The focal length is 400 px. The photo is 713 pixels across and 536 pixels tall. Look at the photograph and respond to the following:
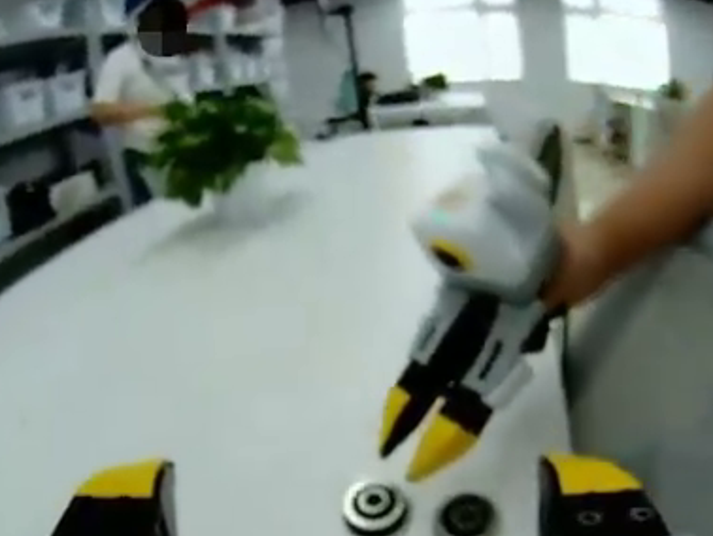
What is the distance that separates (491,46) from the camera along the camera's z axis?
13.534ft

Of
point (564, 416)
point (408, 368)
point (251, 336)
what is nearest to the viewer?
point (408, 368)

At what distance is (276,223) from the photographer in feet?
2.73

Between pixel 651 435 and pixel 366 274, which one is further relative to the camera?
pixel 366 274

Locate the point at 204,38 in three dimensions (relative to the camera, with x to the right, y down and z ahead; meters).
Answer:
(-1.328, -2.040, 2.955)

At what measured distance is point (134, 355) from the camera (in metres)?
0.45

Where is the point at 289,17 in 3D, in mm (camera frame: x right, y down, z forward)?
(-849, -3256, 4443)

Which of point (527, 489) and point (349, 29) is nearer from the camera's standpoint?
point (527, 489)

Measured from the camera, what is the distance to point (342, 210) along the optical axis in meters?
0.85

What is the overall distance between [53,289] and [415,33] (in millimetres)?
4880

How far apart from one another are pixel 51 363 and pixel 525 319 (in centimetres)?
59.9

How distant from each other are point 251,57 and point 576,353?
4.19m

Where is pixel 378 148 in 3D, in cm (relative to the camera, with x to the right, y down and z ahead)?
(8.5, -46.1, 149.6)

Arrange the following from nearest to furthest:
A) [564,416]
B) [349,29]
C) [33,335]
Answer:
1. [564,416]
2. [33,335]
3. [349,29]

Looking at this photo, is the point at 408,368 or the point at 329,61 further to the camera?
the point at 329,61

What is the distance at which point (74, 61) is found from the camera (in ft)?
6.53

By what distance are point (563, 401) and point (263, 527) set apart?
0.879 feet

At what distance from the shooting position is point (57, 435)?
0.32 m

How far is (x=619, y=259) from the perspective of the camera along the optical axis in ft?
0.82

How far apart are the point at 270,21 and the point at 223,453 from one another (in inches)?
181.04

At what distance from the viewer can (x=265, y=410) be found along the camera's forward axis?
353mm

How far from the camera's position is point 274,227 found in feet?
2.67

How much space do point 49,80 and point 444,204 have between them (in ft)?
7.76
